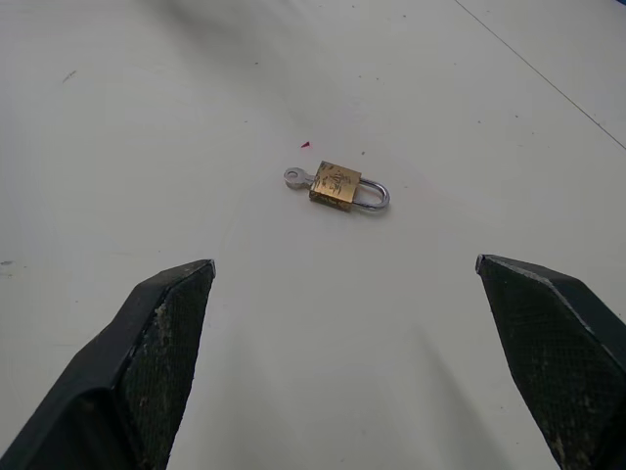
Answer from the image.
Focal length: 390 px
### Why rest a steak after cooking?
Resting a steak helps it keep more of its juices when it is cut.

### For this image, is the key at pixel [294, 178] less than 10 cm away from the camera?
Nope

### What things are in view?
A small padlock with a key in it, a tiny red scrap, a pale surface and two dark gripper fingers are in view.

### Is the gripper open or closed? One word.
Open

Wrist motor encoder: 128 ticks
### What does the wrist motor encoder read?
The wrist motor encoder reads 128 ticks.

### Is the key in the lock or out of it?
In the lock

